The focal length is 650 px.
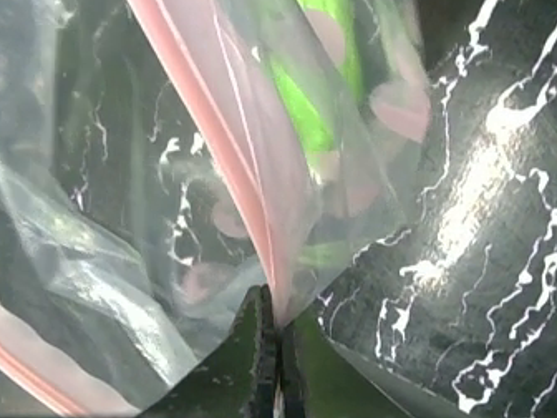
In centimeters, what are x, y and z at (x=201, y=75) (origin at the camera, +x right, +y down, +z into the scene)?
(-1.5, -2.6, 12.6)

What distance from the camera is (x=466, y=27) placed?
0.33 m

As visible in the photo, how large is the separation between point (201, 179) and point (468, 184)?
0.537ft

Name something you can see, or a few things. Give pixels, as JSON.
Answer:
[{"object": "zip-top bag", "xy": [32, 145]}]

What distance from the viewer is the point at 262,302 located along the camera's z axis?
0.439ft

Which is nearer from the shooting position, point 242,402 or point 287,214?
point 242,402

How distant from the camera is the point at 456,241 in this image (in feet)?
1.23

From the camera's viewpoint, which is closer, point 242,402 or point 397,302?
point 242,402

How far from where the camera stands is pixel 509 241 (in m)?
0.36

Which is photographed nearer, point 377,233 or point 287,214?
point 287,214

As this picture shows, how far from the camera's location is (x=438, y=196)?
0.37 meters

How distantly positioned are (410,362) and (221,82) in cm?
32.7

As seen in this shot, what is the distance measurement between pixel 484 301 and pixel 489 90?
0.12m

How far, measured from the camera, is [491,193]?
358 mm

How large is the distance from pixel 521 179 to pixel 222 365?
0.29 m

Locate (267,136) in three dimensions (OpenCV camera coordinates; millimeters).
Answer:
(-2, -14, 131)

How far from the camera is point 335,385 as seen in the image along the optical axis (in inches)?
3.55

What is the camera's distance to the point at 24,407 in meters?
0.57
